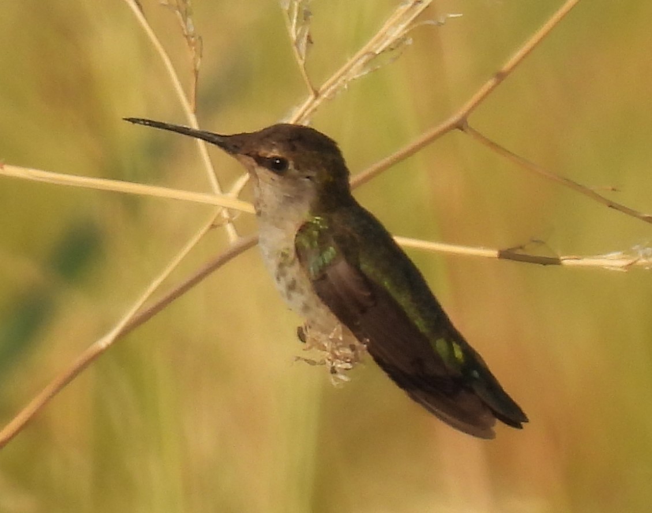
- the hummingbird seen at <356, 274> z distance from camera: 9 inches.
